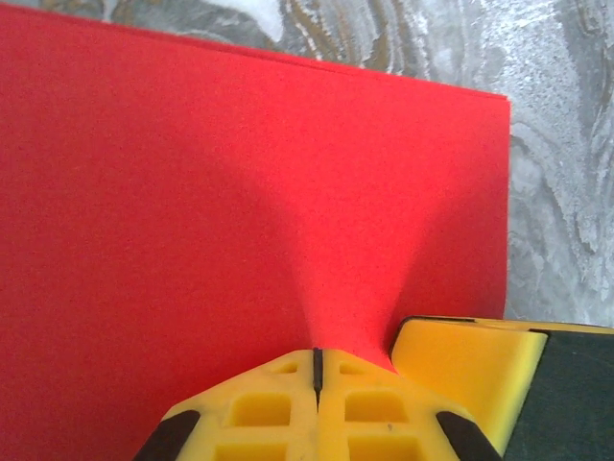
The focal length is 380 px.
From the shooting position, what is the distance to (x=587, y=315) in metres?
0.216

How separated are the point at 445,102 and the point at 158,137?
90 mm

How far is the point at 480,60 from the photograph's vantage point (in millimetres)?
129

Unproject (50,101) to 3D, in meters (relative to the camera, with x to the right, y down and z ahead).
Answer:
(-0.044, -0.022, 0.063)

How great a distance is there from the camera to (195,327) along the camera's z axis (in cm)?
8.1

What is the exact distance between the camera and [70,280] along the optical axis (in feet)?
0.221

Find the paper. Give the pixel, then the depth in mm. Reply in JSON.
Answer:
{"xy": [240, 192], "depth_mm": 83}

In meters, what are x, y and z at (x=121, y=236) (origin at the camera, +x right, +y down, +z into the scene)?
(-0.036, 0.001, 0.071)

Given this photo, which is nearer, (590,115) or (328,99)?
(328,99)

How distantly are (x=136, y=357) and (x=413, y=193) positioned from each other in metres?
0.087

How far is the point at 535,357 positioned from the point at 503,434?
0.019 meters

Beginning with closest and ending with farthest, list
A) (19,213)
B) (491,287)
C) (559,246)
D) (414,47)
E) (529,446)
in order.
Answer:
1. (19,213)
2. (529,446)
3. (414,47)
4. (491,287)
5. (559,246)

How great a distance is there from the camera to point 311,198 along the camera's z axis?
0.308 ft

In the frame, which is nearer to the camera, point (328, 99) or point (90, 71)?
point (90, 71)

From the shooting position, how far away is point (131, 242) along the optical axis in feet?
0.236

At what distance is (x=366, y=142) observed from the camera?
102 mm

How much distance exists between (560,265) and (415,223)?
116 mm

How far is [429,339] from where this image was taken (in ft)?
0.348
